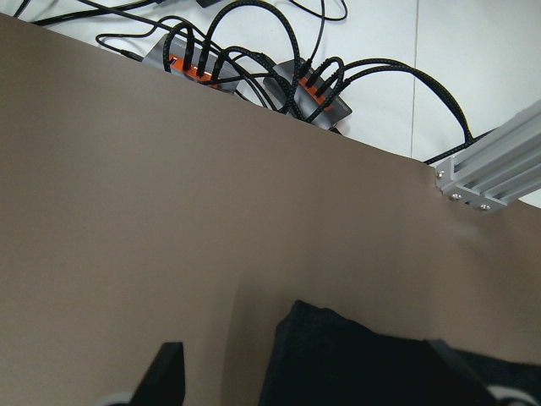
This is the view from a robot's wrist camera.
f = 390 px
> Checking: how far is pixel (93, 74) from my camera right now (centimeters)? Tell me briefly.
Pixel (93, 74) has a depth from the camera of 32.1 centimeters.
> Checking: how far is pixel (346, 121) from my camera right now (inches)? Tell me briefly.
Looking through the camera, pixel (346, 121) is about 19.5 inches away.
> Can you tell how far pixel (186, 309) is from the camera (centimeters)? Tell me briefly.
The range from the camera to pixel (186, 309) is 27.0 centimeters.
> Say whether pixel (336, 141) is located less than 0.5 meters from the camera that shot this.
yes
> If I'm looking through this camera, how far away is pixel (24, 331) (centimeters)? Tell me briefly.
Pixel (24, 331) is at a depth of 23.5 centimeters.
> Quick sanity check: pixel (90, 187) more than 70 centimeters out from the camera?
no
